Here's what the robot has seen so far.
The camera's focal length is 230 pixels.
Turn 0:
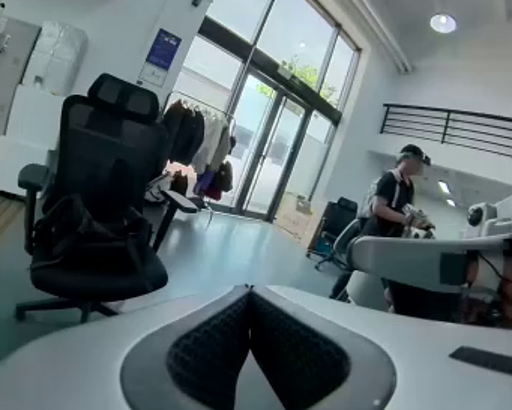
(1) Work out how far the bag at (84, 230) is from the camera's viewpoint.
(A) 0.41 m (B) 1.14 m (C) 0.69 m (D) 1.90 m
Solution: C
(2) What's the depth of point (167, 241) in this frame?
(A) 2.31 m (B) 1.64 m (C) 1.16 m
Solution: A
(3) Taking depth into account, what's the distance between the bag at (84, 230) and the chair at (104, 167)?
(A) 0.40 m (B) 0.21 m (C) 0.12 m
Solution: A
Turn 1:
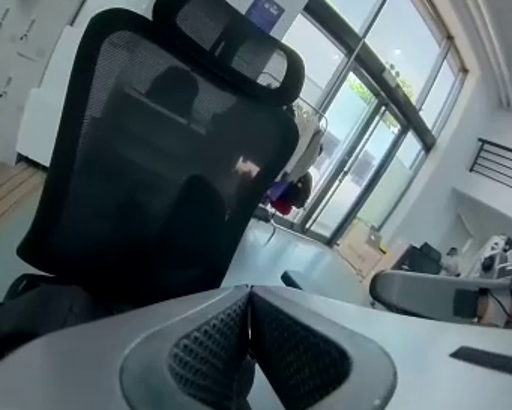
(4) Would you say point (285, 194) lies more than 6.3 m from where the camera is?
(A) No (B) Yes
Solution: A
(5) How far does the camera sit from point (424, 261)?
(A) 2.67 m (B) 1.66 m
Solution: A
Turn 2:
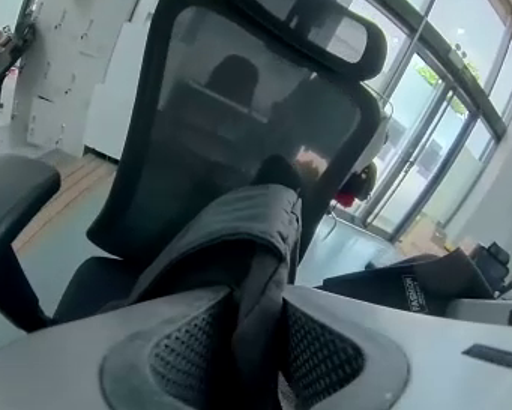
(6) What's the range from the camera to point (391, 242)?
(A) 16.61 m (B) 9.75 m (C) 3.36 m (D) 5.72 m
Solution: C
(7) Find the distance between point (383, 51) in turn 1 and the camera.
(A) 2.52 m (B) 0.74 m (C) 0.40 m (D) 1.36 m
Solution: A
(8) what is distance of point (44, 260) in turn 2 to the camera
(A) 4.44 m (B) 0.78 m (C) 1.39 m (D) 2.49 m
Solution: B
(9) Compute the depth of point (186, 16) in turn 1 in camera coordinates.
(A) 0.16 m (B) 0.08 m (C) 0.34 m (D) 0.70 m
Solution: C
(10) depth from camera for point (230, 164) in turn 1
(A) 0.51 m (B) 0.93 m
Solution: A
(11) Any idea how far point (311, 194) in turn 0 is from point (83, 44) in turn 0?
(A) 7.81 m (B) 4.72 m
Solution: B
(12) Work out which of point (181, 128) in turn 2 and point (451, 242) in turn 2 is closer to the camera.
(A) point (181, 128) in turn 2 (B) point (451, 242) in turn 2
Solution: A
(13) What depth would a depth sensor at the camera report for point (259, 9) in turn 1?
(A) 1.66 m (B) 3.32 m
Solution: A
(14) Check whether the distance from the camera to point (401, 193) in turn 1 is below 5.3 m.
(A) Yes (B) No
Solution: A
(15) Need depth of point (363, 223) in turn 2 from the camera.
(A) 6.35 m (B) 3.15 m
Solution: B
